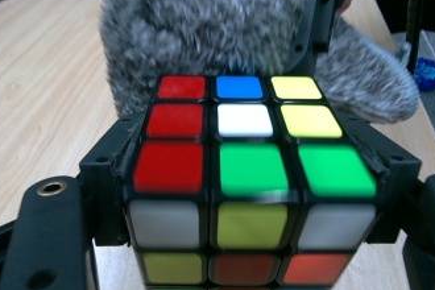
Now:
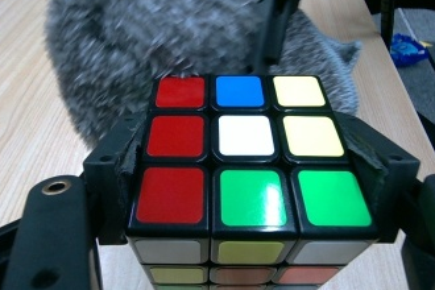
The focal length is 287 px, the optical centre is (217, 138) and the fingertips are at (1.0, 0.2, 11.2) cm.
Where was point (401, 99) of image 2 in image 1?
[422, 125]
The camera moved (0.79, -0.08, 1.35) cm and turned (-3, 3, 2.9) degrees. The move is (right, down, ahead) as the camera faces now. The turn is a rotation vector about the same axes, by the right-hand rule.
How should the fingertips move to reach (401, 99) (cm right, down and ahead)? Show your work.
In image 1: (422, 125)
Lens distortion: small
Corrected for the turn = (422, 125) rotated by (3, -3, -2.9) degrees = (400, 101)
Parallax in y = 101 − 99 = 2 px, too small to triangulate
Depth ≈ 23.8 cm
Right of the camera ≈ 15.4 cm
Down from the camera ≈ -3.3 cm
From the fingertips = (right, down, depth) − fingertips = (15.4, -3.3, 23.8) − (1.0, 0.2, 11.2) = (14.4, -3.5, 12.6) cm
Would the fingertips close on that exact spot? no
